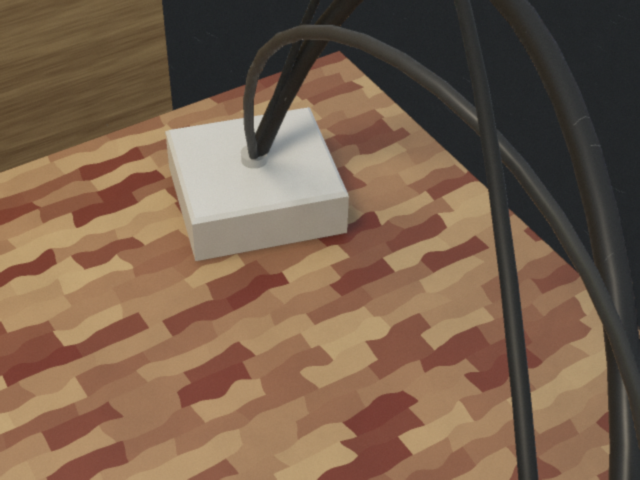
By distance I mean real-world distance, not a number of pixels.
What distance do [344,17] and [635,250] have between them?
135.5cm

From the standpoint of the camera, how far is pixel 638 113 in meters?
2.009

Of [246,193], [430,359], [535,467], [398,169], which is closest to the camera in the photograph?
[535,467]

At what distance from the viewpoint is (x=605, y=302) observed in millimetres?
284

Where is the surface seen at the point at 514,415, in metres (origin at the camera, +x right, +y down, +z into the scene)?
(0.040, 0.036, 0.225)

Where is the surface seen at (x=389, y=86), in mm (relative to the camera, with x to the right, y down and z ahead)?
(132, -291, 2052)

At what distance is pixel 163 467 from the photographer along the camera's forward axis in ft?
1.508

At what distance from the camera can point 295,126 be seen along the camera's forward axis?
0.574m

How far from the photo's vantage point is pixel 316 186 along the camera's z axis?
541mm

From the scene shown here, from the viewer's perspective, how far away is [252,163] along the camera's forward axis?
0.547m

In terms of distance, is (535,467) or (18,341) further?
(18,341)

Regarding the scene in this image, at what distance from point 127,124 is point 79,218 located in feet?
1.511

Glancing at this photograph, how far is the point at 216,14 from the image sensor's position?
2210mm

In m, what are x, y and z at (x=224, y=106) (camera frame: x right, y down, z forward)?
(-0.056, -0.078, 0.632)

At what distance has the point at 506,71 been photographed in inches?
82.38

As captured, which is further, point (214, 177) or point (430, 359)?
point (214, 177)

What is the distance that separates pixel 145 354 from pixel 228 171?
105mm

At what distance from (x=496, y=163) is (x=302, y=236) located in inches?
11.93

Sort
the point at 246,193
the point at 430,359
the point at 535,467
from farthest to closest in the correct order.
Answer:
1. the point at 246,193
2. the point at 430,359
3. the point at 535,467

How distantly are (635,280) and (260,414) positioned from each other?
4.394 ft

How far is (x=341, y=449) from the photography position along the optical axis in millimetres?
468

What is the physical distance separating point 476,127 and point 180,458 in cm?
23.2
